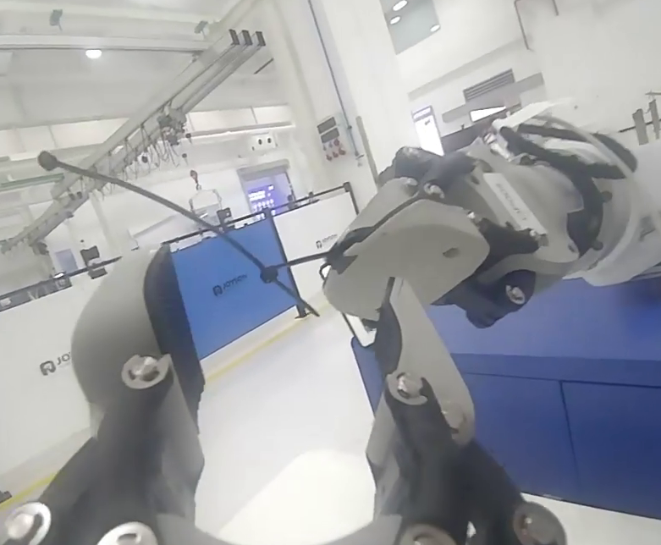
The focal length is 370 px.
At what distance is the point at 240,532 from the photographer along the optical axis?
493 mm

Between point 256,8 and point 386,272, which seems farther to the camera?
point 256,8

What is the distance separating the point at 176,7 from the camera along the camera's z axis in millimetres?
3799

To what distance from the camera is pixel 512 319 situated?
1.869 feet

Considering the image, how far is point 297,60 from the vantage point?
366.2cm

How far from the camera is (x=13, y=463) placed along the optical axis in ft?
6.00

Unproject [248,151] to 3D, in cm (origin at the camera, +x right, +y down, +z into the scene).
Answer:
(-110.2, -153.0, 480.6)

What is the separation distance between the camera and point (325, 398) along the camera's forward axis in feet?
6.34

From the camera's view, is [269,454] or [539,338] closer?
[539,338]

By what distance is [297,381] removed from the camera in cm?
224.1

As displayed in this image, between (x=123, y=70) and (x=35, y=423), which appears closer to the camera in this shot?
(x=35, y=423)

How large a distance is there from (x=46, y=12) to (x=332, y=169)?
2.82 m

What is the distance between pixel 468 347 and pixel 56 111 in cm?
487.7

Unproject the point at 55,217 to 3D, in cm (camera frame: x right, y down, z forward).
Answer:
(-293.2, -57.9, 365.1)

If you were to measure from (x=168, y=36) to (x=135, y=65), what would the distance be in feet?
2.15

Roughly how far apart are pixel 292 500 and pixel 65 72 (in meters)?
4.95

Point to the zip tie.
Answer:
(141,194)

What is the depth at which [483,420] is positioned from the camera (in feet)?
1.76
